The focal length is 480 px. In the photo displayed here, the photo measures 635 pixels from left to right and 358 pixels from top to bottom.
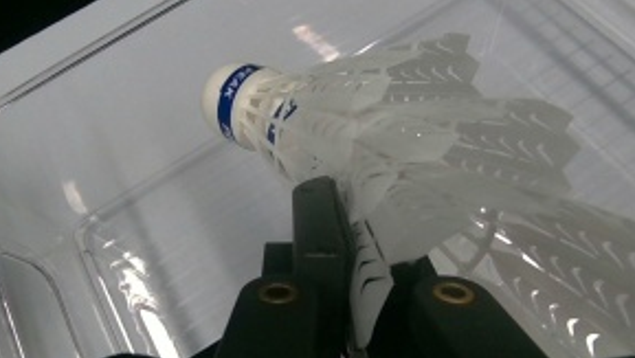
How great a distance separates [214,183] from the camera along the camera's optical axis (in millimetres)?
216

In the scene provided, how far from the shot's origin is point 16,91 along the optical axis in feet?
0.84

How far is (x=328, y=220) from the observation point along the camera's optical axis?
91 millimetres

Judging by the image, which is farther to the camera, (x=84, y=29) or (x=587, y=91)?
(x=84, y=29)

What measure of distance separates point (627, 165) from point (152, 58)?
0.744 feet

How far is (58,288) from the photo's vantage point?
0.671 feet

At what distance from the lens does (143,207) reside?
21.5 cm

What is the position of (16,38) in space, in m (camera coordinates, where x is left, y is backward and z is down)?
(0.180, -0.283, -0.084)

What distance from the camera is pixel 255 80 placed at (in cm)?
14.9

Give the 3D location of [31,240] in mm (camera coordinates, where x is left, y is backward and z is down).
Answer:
(133, -216, 29)

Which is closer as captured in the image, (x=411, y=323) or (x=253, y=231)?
(x=411, y=323)

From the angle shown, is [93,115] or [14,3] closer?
[93,115]

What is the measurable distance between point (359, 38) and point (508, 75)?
72 millimetres

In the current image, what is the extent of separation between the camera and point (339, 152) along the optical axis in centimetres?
11.8

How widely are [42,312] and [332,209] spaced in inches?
6.73

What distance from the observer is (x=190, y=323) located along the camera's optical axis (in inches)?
7.46

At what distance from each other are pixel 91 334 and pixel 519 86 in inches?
8.43
